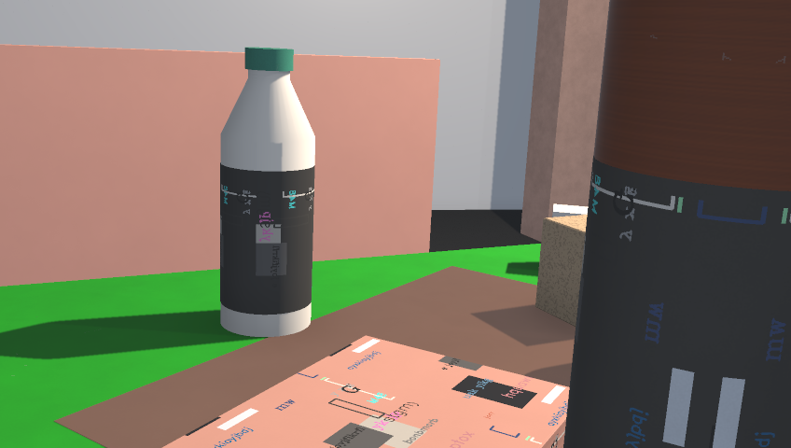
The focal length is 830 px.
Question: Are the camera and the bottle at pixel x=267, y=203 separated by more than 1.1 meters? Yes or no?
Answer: No.

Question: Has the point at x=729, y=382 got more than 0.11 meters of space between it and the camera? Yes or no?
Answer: Yes.

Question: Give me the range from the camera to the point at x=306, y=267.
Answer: Roughly 0.535 meters from the viewpoint.

